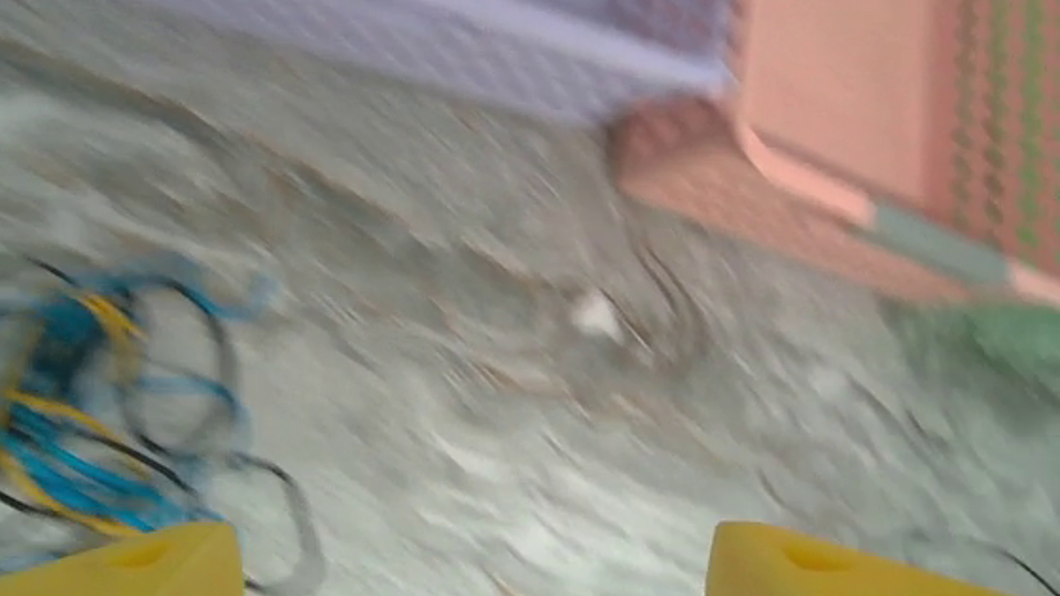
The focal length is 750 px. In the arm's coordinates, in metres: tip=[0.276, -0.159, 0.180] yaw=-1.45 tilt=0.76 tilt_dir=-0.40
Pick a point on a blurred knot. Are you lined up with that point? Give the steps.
Blurred knot: pixel (57, 436)
Going straight down, the gripper lands at: (255, 481)
Error right in the picture ≈ -0.059 m
Error up in the picture ≈ 0.014 m
Picture right, in the arm's axes = (cos(yaw), sin(yaw)) = (cos(-1.45), sin(-1.45)) = (0.121, -0.993)
Picture up, in the arm's axes = (-sin(yaw), cos(yaw)) = (0.993, 0.121)
Move = error right × picture right + error up × picture up = -0.059 × (0.121, -0.993) + 0.014 × (0.993, 0.121) = (0.007, 0.060) m
Goal = tip + move = (0.276, -0.159) + (0.007, 0.060) = (0.283, -0.099) m
Distance to move = √(0.007² + 0.060²) = 0.060 m
Lined up (within 0.02 m)? 0.060 ≥ 0.02, so no
